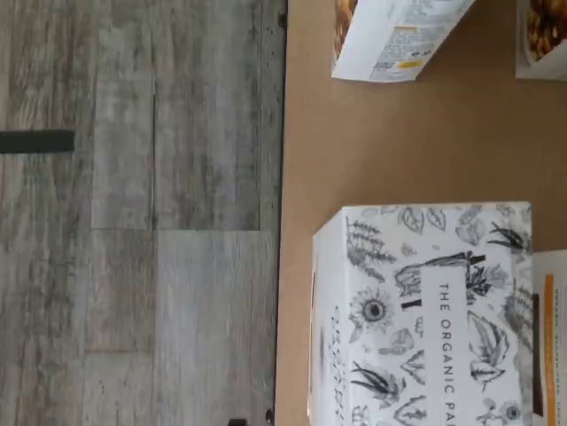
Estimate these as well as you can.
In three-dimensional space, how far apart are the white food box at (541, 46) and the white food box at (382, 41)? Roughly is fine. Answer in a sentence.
It comes to 11 centimeters.
